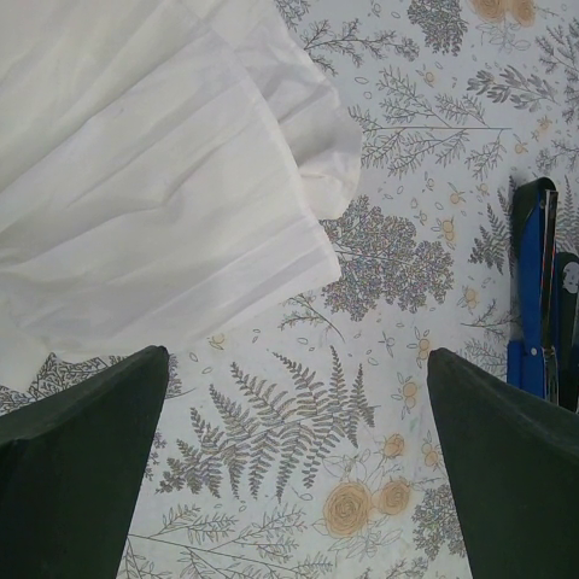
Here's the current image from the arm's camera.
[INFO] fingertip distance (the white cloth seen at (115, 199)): 15.3cm
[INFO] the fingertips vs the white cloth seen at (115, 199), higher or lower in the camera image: lower
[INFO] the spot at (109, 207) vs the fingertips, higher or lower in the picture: higher
